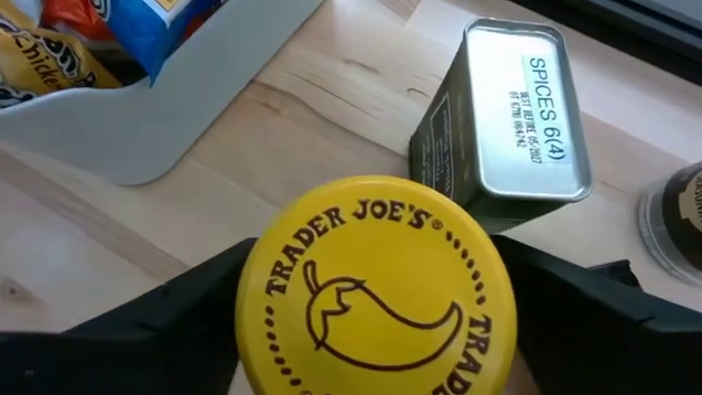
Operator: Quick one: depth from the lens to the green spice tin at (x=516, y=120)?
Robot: approximately 104mm
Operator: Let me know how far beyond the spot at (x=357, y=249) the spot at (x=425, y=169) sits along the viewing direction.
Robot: approximately 88mm
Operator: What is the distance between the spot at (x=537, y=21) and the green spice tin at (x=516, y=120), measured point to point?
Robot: approximately 157mm
